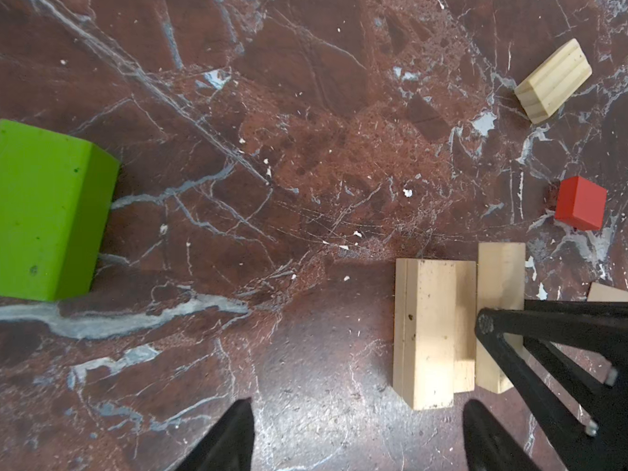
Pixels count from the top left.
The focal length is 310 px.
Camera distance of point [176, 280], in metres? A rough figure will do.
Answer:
0.17 m
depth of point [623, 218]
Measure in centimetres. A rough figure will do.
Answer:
23 cm
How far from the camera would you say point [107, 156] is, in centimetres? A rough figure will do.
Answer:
16 cm
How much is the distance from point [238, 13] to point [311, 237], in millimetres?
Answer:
122 mm
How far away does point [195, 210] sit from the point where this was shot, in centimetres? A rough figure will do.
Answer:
17 cm
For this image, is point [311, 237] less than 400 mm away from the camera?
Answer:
yep
